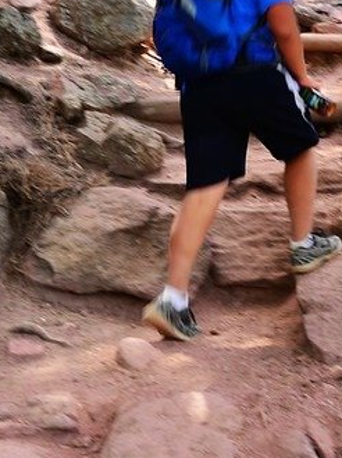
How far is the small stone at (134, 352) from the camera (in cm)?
351.6
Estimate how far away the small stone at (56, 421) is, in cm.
302.9
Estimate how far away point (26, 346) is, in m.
3.643
